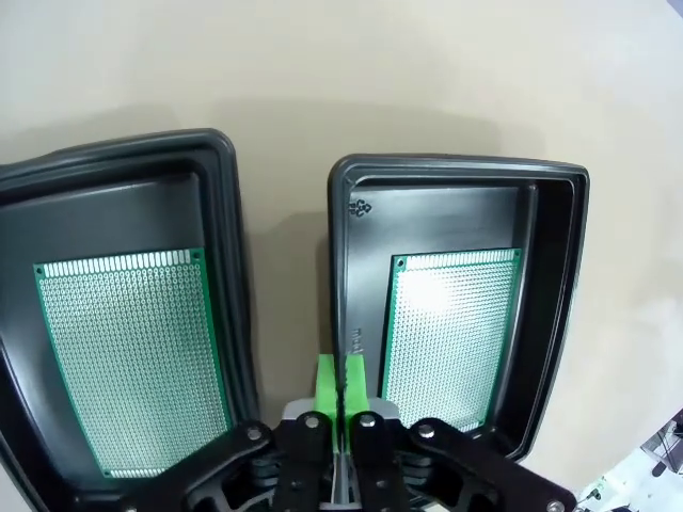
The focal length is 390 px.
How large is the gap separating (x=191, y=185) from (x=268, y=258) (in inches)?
1.80

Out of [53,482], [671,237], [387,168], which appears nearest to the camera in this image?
[387,168]

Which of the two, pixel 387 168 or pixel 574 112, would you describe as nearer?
pixel 387 168

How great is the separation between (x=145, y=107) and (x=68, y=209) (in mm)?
52

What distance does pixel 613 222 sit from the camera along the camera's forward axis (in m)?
0.24

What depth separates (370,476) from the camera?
83 mm

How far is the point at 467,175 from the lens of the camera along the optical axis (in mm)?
131

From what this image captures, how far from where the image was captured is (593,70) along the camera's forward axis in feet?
0.67

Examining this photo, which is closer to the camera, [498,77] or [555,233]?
[555,233]

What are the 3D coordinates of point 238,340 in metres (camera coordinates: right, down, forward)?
(-0.039, 0.030, 0.139)

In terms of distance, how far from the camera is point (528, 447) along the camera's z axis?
0.627 feet

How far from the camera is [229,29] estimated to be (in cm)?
13.5

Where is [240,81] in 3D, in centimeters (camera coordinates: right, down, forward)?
(-4.2, -7.4, 14.3)

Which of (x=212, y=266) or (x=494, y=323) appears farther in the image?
(x=494, y=323)

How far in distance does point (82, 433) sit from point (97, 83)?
166 millimetres

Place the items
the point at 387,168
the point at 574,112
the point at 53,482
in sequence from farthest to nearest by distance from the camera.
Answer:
the point at 574,112, the point at 53,482, the point at 387,168

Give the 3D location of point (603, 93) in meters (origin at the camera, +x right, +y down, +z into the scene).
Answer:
(0.190, -0.121, 0.213)

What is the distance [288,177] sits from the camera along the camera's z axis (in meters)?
0.16

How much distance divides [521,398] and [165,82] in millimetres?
234

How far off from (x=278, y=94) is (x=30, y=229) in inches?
4.79

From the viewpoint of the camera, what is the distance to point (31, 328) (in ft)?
0.43

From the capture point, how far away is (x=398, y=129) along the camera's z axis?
0.17m

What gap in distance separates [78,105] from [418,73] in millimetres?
154
